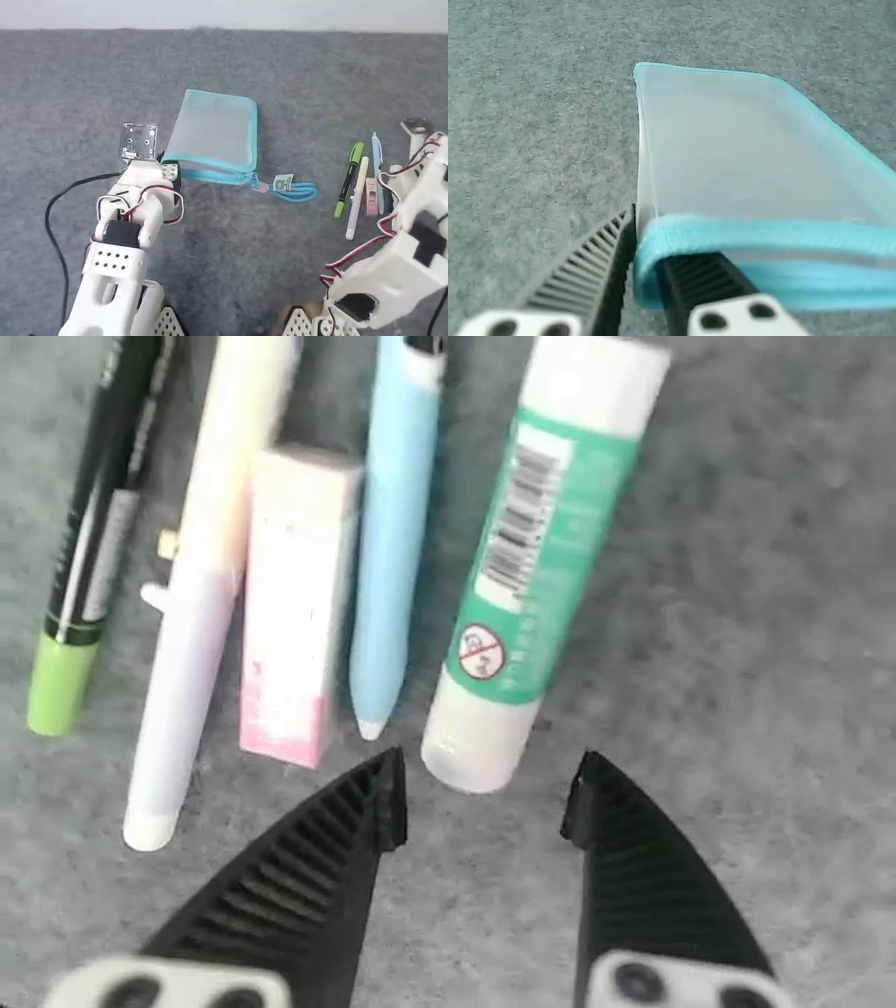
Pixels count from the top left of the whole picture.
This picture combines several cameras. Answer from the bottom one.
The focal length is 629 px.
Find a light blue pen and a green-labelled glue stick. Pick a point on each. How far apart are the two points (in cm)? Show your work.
Light blue pen: pixel (392, 547), depth: about 11.1 cm
Green-labelled glue stick: pixel (539, 560), depth: about 10.2 cm
Difference across the image: about 2.5 cm
Depth difference = 11.1 - 10.2 = 0.9 cm
Total distance = sqrt(difference across the image^2 + depth difference^2) = sqrt(2.5^2 + 0.9^2) = 2.7 cm
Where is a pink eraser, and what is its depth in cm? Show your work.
Location: (294, 604)
Opposite edges: (284, 761), (310, 450)
Apparent size = sqrt((310 - 284)^2 + (761 - 450)^2) = 312 px
Physical size: about 6.0 cm
Depth = focal length * physical size / apparent size = 629 * 6.0 / 312 = 12.1 cm
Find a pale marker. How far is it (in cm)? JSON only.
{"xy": [211, 604], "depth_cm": 11.9}
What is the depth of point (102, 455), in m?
0.11
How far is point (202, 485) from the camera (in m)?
0.11
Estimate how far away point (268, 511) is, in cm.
10.7
